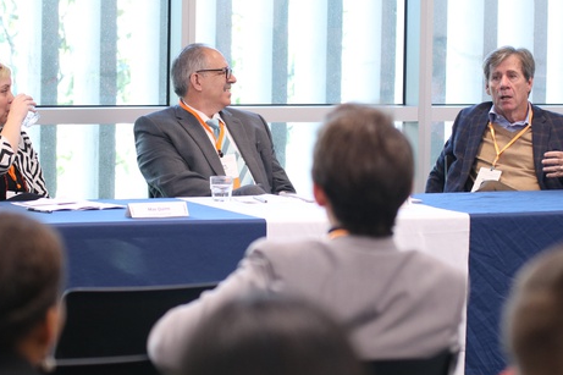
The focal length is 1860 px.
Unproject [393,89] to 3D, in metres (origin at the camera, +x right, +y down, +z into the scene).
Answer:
(0.72, -0.63, 11.95)

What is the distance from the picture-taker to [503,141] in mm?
9449

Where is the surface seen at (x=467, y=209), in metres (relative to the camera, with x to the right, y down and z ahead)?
(0.71, 0.08, 7.15)

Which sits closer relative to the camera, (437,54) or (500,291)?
(500,291)

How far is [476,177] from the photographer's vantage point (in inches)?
364

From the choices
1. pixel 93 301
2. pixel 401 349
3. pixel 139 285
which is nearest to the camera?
pixel 401 349

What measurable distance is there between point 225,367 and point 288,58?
10.3m

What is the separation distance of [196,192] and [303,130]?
336 centimetres

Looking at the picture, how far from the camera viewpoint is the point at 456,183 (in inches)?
368

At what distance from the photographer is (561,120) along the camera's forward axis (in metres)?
9.39

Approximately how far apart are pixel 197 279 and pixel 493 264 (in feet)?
3.99

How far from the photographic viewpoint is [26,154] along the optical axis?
863 centimetres

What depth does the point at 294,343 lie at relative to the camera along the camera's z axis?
50.8 inches

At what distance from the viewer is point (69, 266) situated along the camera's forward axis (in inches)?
237

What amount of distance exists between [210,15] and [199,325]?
9.67 meters

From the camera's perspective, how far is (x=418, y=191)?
39.9 feet

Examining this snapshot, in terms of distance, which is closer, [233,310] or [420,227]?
[233,310]

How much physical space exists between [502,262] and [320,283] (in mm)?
3540

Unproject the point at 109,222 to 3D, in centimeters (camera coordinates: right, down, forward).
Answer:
(-57, 12, 615)

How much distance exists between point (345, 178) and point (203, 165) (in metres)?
5.16

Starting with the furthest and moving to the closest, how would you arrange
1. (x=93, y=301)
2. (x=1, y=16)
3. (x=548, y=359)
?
1. (x=1, y=16)
2. (x=93, y=301)
3. (x=548, y=359)

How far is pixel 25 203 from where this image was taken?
709 cm

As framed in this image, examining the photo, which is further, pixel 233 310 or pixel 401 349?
pixel 401 349
